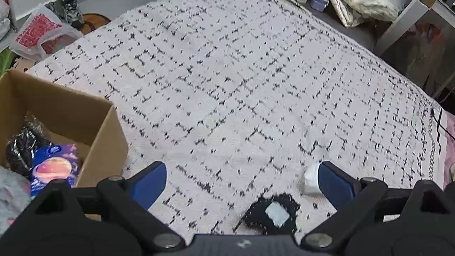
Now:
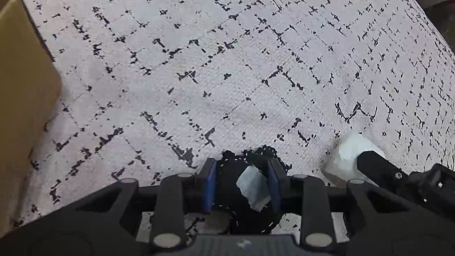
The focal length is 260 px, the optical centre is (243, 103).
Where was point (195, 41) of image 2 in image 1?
[201, 121]
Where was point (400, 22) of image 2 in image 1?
[352, 74]
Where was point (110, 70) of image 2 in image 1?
[153, 144]
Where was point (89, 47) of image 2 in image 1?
[137, 131]
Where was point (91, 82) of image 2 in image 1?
[142, 151]
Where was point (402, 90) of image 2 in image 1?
[356, 124]
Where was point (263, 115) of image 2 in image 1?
[249, 158]
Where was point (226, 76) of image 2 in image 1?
[223, 139]
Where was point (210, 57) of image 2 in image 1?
[212, 130]
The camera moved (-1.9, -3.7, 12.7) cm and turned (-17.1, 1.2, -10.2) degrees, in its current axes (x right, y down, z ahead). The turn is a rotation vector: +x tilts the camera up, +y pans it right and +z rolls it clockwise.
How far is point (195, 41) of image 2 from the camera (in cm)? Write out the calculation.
In image 1: (201, 121)
Lens distortion: small
Without the rotation = (201, 121) rotated by (17.1, -1.2, 10.2) degrees = (199, 34)
Parallax in y = 34 - 41 = -7 px, too small to triangulate
Depth ~ 20.1 cm
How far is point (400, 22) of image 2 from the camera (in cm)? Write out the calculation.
In image 1: (352, 74)
Lens distortion: too large to triangulate
Depth ~ 35.8 cm
